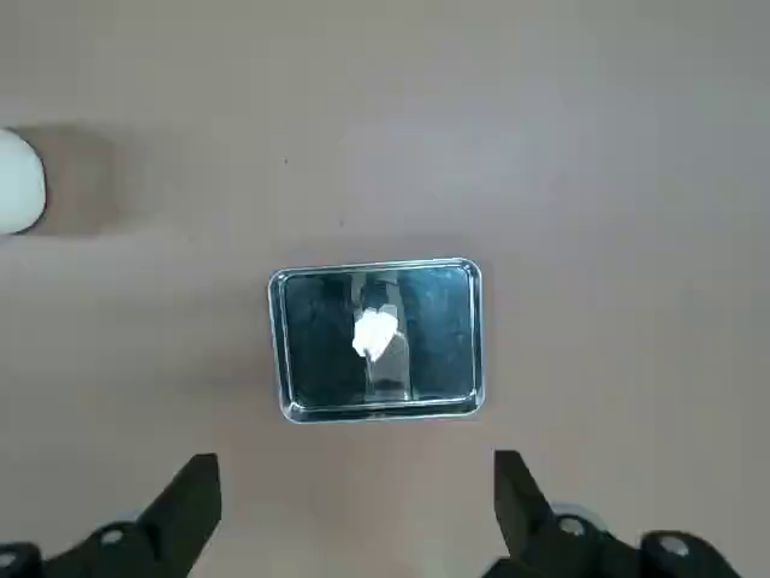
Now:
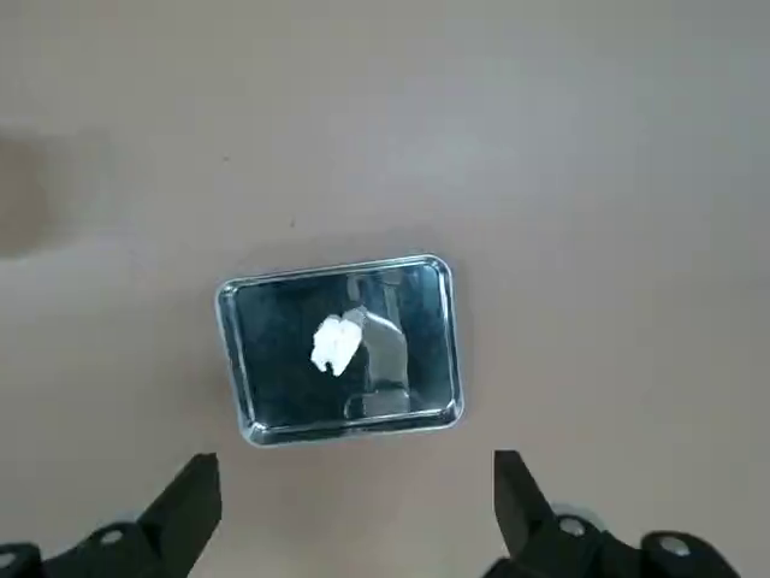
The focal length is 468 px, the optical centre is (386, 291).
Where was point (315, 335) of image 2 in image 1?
[356, 324]
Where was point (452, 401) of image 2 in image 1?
[474, 391]
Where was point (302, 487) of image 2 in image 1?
[331, 464]
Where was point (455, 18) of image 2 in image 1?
[497, 51]
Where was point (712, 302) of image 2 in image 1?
[710, 314]
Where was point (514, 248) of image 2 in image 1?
[536, 256]
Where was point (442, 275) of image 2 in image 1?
[472, 277]
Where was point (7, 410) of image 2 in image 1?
[65, 379]
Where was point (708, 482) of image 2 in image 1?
[698, 477]
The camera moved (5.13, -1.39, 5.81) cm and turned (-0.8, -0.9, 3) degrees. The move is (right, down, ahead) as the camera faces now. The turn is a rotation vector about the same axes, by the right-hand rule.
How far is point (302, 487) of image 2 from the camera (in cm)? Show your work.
In image 1: (331, 464)
Lens distortion: small
With the camera's turn undone = (331, 464) rotated by (0.8, 0.9, -3) degrees = (348, 459)
Disparity in x = 348 - 302 = 46 px
Pixels from centre = 348 - 386 = -38 px
Depth = (focal length * move right - pixels from centre * move ahead) / disparity = (468 * 5.13 - (-38) * 5.81) / 46 = (2400.84 - (-220.78)) / 46 = 2621.62 / 46 = 57.0 cm
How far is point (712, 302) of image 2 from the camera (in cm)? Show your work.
In image 1: (710, 314)
Lens distortion: small
With the camera's turn undone = (710, 314) rotated by (0.8, 0.9, -3) degrees = (721, 290)
Disparity in y = 290 - 302 = -12 px
Pixels from centre = 290 - 291 = -1 px
Depth = (focal length * move down - pixels from centre * move ahead) / disparity = (468 * (-1.39) - (-1) * 5.81) / (-12) = (-650.52 - (-5.81)) / (-12) = -644.71 / (-12) = 53.7 cm
